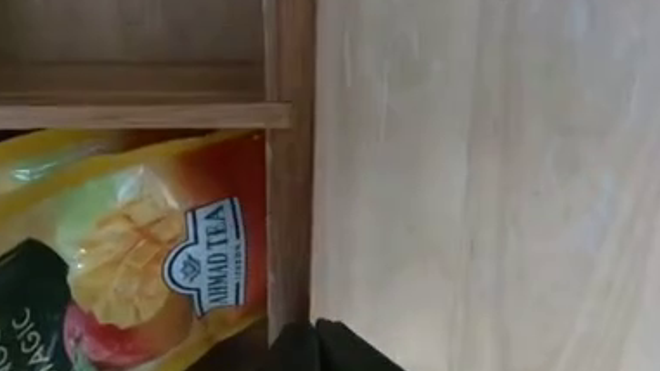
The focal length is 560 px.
need distance the surface at (19, 221) to the surface at (6, 77)
Use a full sentence.
=> distance from the surface at (19, 221) to the surface at (6, 77) is roughly 4.5 centimeters
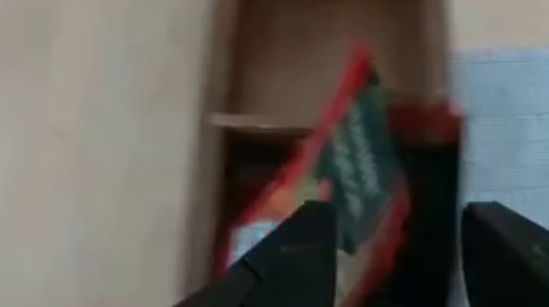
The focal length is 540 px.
need distance the surface at (328, 157) to the surface at (141, 202)
Use a full sentence.
=> distance from the surface at (328, 157) to the surface at (141, 202) is roughly 10.5 centimeters
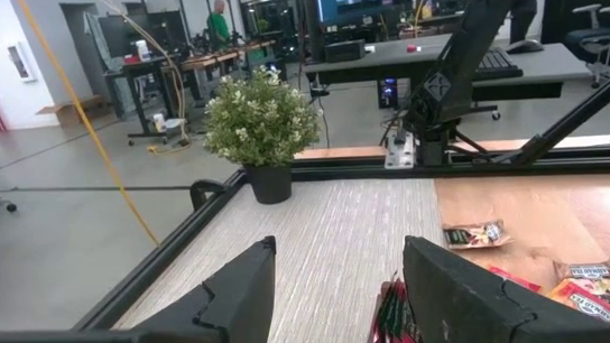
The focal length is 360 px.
need distance the surface at (24, 96) to the surface at (133, 220)
Use a full sentence.
=> distance from the surface at (24, 96) to the surface at (133, 220) is roughly 441.1 centimeters
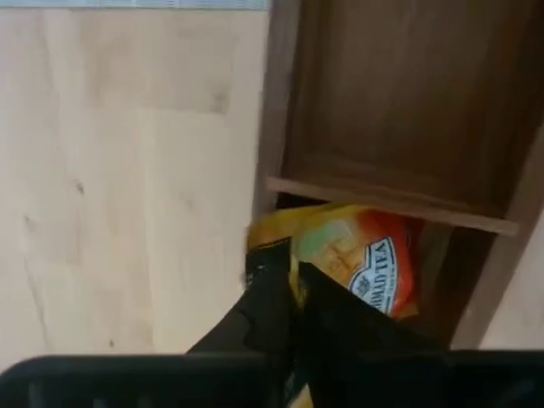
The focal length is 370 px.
need distance the surface at (391, 100) to the surface at (459, 92)
Use a full sentence.
=> distance from the surface at (391, 100) to the surface at (459, 92) is roughly 2.2 centimeters
